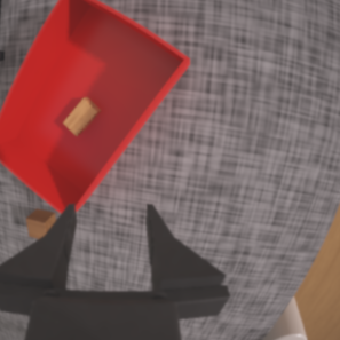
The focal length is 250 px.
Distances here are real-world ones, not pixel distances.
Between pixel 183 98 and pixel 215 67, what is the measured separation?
4.8 centimetres

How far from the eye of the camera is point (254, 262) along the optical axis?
1.036 feet

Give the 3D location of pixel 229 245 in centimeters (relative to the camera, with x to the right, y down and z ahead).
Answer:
(8.0, 9.6, 31.0)

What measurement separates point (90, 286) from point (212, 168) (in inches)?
10.58

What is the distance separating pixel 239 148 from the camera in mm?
269

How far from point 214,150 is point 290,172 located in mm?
96

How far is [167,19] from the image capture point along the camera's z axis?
0.229 meters

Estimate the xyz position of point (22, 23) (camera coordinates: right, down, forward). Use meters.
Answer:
(-0.173, -0.188, 0.233)

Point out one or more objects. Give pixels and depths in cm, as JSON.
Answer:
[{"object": "cube", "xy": [39, 222], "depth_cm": 28.8}, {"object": "block", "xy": [81, 116], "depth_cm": 25.3}, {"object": "bin", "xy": [72, 73], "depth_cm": 25.1}]

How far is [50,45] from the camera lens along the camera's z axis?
214 millimetres

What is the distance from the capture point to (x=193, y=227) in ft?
1.000

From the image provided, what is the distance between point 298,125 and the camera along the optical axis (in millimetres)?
254

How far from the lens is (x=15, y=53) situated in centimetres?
24.6

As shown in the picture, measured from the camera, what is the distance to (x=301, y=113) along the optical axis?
250 mm
